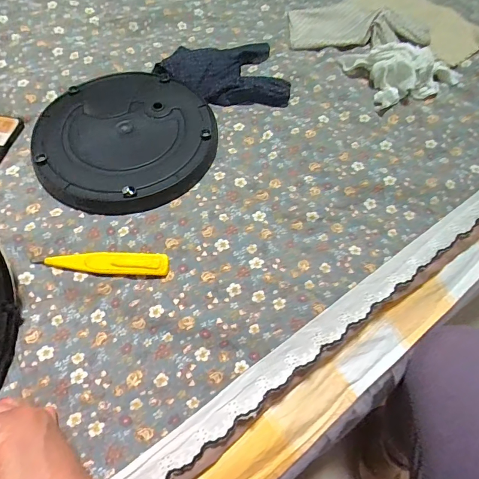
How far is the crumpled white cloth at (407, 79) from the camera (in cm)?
45.2
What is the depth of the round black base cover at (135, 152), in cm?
40.1
